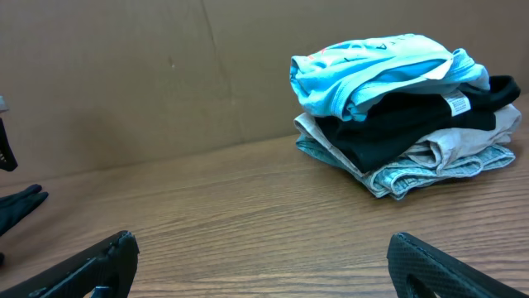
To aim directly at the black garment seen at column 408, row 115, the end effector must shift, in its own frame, down.
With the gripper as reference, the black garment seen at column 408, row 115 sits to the right.
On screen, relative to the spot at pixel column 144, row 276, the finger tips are higher.
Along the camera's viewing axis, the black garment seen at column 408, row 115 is 324 mm out.
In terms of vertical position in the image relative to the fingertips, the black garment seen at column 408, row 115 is further up.
